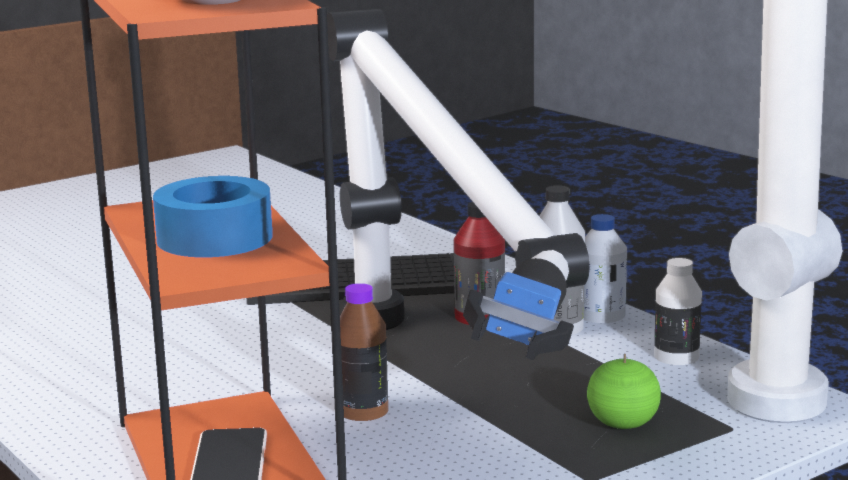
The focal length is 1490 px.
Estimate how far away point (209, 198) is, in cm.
150.6
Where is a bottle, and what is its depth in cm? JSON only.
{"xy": [476, 259], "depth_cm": 190.2}
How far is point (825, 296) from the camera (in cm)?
424.0
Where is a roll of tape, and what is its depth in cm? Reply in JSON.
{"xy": [214, 220], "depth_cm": 141.5}
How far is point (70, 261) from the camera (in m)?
2.204
